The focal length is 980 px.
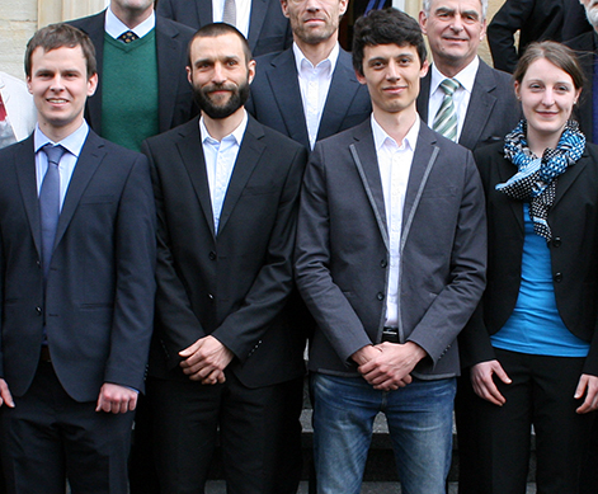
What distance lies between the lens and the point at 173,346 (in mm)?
3261

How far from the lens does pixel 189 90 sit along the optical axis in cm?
381

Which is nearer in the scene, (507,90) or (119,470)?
(119,470)

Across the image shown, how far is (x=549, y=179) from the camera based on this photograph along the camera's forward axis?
3293 mm

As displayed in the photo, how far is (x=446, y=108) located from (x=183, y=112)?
101 cm

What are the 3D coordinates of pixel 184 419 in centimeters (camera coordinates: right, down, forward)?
(-39, 58, 329)

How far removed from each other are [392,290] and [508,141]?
2.21 ft

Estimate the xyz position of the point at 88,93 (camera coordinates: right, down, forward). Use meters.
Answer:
(-0.72, -0.53, 3.41)

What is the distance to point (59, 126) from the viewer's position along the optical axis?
3.31 meters

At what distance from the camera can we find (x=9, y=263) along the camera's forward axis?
3.24 m

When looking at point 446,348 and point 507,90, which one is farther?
point 507,90

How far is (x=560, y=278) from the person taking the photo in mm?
3250

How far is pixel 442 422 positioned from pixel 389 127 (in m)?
1.02

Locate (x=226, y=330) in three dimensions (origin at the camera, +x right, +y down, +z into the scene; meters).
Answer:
(-0.24, 0.28, 3.24)

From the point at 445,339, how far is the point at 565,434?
1.79ft

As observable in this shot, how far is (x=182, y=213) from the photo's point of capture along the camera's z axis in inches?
132

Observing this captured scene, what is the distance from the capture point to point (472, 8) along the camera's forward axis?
3.70 meters

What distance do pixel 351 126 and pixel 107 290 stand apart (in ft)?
3.69

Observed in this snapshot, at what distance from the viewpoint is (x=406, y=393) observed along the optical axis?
324 cm

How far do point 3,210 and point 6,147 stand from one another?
24 centimetres
